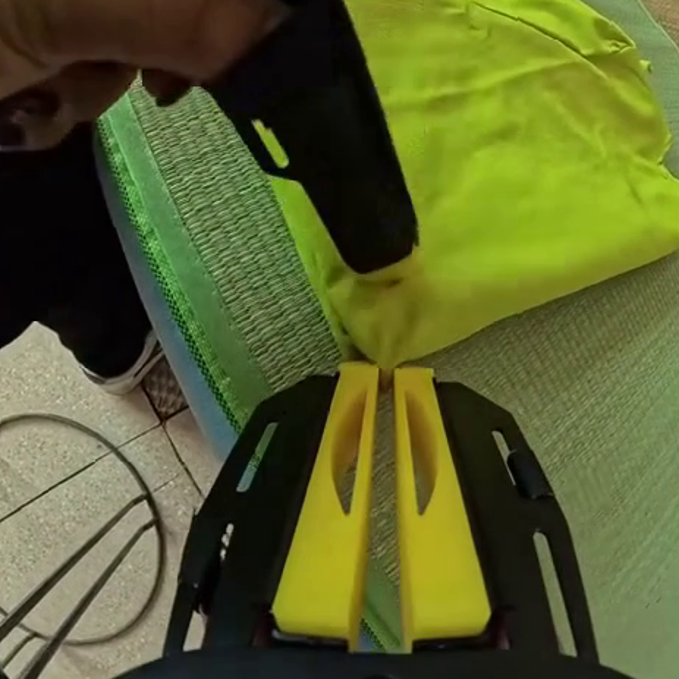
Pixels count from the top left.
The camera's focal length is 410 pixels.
Q: What is the depth value of the surface at (x=348, y=314) (cm)? No need to be exact.
A: 19
Q: I'm checking: the surface at (x=443, y=580) further than 3 cm from the camera? (yes/no)
A: Yes
Q: Based on this photo, what's the distance between the surface at (x=443, y=580) and the surface at (x=619, y=528) (cm)? No need to be exact.
A: 28
Q: What distance separates the surface at (x=518, y=110) from the camera (cm)? No need to be exact.
A: 26
Q: If I'm looking through this camera, how far away is the surface at (x=619, y=528) (cm)? No need to be exact.
A: 24
Q: depth check: the surface at (x=172, y=254) vs the surface at (x=175, y=424), which is farther
A: surface at (x=175, y=424)
Q: What's the camera depth reading for the surface at (x=537, y=44) (cm)? No need to be exact.
A: 26
